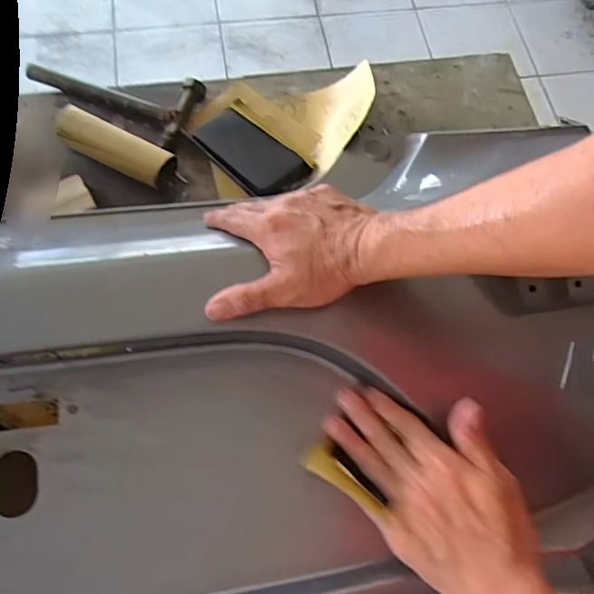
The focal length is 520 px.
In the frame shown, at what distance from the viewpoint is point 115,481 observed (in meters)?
0.430

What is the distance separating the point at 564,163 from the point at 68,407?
413mm

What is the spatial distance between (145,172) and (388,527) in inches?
16.97

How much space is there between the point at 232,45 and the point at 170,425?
1295 millimetres

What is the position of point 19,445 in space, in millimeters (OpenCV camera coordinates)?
(-231, 123, 430)

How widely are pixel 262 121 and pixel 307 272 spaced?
0.315 m

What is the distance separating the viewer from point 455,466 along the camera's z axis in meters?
0.392

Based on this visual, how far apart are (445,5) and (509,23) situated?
19.9 centimetres

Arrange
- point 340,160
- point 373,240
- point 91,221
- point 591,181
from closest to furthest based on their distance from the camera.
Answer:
point 591,181 → point 373,240 → point 91,221 → point 340,160

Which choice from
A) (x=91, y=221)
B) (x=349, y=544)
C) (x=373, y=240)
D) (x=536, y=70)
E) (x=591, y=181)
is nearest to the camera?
(x=591, y=181)

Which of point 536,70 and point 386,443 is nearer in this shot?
point 386,443

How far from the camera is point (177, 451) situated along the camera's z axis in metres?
0.441

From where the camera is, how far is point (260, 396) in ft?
1.481

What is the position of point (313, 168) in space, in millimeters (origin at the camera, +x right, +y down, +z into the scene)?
(20, -151, 607)

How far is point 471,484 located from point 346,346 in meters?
0.140

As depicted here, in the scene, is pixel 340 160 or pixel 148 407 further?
pixel 340 160

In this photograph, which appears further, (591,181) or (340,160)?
(340,160)

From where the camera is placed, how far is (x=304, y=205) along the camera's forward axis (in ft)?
1.381

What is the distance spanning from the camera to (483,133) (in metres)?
0.591

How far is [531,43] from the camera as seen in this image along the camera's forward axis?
59.82 inches

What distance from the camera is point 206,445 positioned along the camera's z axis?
444 mm

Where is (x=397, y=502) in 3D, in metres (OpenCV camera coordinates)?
(0.078, 0.159, 0.400)

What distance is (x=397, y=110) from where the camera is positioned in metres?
0.663
